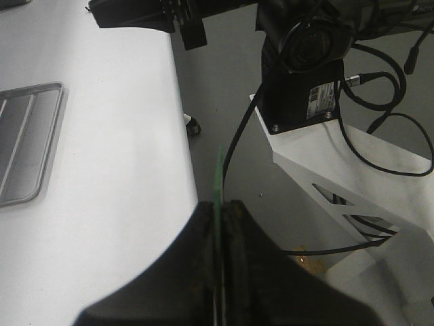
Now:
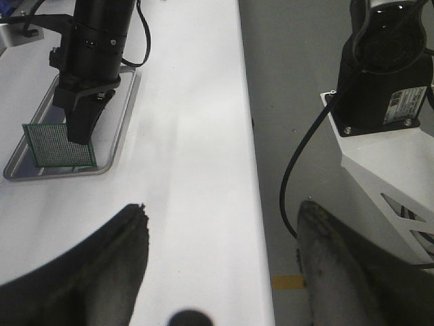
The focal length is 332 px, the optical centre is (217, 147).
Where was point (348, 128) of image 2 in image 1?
[276, 126]
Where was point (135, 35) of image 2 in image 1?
[62, 51]
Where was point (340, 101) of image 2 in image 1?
[265, 101]
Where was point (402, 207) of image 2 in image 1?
[333, 195]
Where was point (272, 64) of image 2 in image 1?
[212, 69]
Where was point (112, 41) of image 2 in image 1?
moved
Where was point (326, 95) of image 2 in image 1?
[254, 96]
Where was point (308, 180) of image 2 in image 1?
[258, 179]
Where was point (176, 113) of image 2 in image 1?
[108, 127]
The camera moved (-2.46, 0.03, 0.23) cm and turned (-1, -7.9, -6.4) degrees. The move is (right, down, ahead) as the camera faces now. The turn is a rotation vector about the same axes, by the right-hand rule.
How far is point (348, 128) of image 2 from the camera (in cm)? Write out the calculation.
Match in image 1: (276, 126)
Lens distortion: small
Corrected for the turn = (276, 126) rotated by (1, 7.9, 6.4) degrees = (327, 129)
Shift in x = 327 - 348 = -21 px
Pixels from centre = 327 - 217 = 110 px
Depth = (focal length × move right - pixels from centre × move ahead) / shift = (332 × (-2.46) - 110 × 0.23) / (-21) = (-816.72 - 25.3) / (-21) = -842.02 / (-21) = 40.1 cm
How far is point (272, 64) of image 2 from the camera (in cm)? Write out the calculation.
Match in image 1: (212, 69)
Lens distortion: small
Corrected for the turn = (212, 69) rotated by (1, 7.9, 6.4) degrees = (267, 65)
Shift in x = 267 - 272 = -5 px, too small to triangulate
Depth by eye ≈ 183.9 cm
